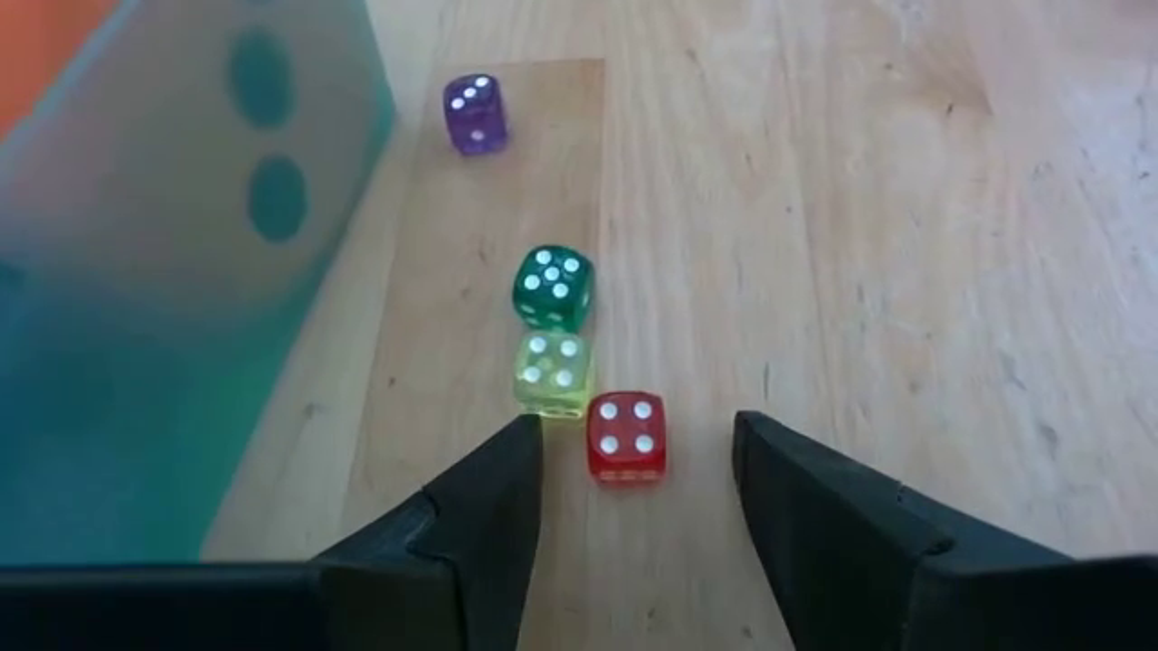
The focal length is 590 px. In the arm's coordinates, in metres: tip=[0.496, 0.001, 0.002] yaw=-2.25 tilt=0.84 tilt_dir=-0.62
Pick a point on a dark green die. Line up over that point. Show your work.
Dark green die: pixel (552, 295)
Spot straight below the gripper: (638, 433)
Offset right in the image ≈ -0.015 m
Offset up in the image ≈ 0.025 m
Image right, in the arm's axes = (cos(yaw), sin(yaw)) = (cos(-2.25), sin(-2.25)) = (-0.628, -0.778)
Image up, in the arm's axes = (-sin(yaw), cos(yaw)) = (0.778, -0.628)
Move = offset right × image right + offset up × image up = -0.015 × (-0.628, -0.778) + 0.025 × (0.778, -0.628) = (0.029, -0.004) m
Goal = tip + move = (0.496, 0.001) + (0.029, -0.004) = (0.525, -0.003) m
Length of the move = √(0.029² + (-0.004)²) = 0.029 m
Lined up before the move (within 0.02 m)? 0.029 ≥ 0.02, so no
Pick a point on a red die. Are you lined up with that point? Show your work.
Red die: pixel (625, 413)
Spot straight below the gripper: (638, 433)
Offset right in the image ≈ -0.002 m
Offset up in the image ≈ 0.001 m
Image right, in the arm's axes = (cos(yaw), sin(yaw)) = (cos(-2.25), sin(-2.25)) = (-0.628, -0.778)
Image up, in the arm's axes = (-sin(yaw), cos(yaw)) = (0.778, -0.628)
Move = offset right × image right + offset up × image up = -0.002 × (-0.628, -0.778) + 0.001 × (0.778, -0.628) = (0.002, 0.001) m
Goal = tip + move = (0.496, 0.001) + (0.002, 0.001) = (0.498, 0.002) m
Length of the move = √(0.002² + 0.001²) = 0.002 m
Lined up (within 0.02 m)? 0.002 < 0.02, so yes
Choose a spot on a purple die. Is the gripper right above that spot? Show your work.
Purple die: pixel (473, 96)
Spot straight below the gripper: (638, 433)
Offset right in the image ≈ -0.035 m
Offset up in the image ≈ 0.080 m
Image right, in the arm's axes = (cos(yaw), sin(yaw)) = (cos(-2.25), sin(-2.25)) = (-0.628, -0.778)
Image up, in the arm's axes = (-sin(yaw), cos(yaw)) = (0.778, -0.628)
Move = offset right × image right + offset up × image up = -0.035 × (-0.628, -0.778) + 0.080 × (0.778, -0.628) = (0.084, -0.023) m
Goal = tip + move = (0.496, 0.001) + (0.084, -0.023) = (0.580, -0.022) m
Length of the move = √(0.084² + (-0.023)²) = 0.087 m
Lined up (within 0.02 m)? 0.087 ≥ 0.02, so no
